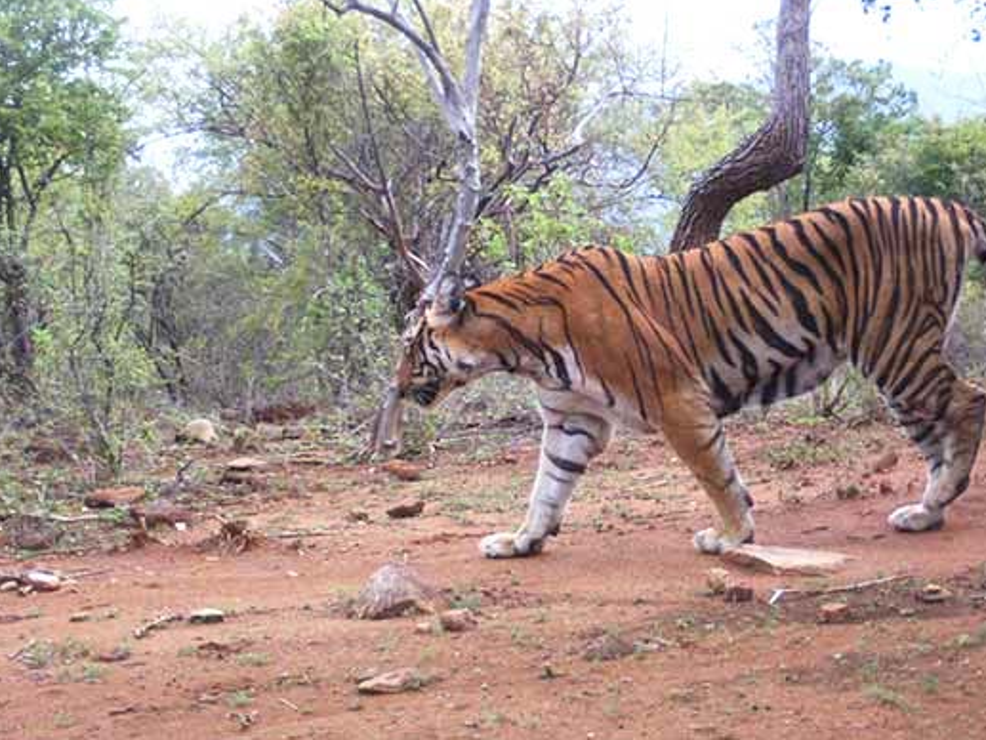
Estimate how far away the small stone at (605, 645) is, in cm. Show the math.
Edges: (582, 654), (635, 647)
Physical size: about 19.6 cm
Size in pixels = sqrt((635 - 582)^2 + (654 - 647)^2) = 53 px
Focal length: about 1330 px
Distance = focal length * physical size / size in pixels = 1330 * 19.6 / 53 = 491.8 cm
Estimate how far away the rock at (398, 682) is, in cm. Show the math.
Edges: (356, 688), (431, 677)
Physical size: about 26.5 cm
Size in pixels = sqrt((431 - 356)^2 + (688 - 677)^2) = 76 px
Distance = focal length * physical size / size in pixels = 1330 * 26.5 / 76 = 463.8 cm
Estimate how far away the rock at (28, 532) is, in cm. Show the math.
Edges: (1, 532), (63, 532)
Physical size: about 38.2 cm
Size in pixels = 63 - 1 = 62 px
Distance = focal length * physical size / size in pixels = 1330 * 38.2 / 62 = 819.5 cm
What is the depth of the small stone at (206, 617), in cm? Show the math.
Edges: (186, 616), (226, 616)
Physical size: about 17.4 cm
Size in pixels = 226 - 186 = 40 px
Distance = focal length * physical size / size in pixels = 1330 * 17.4 / 40 = 578.5 cm
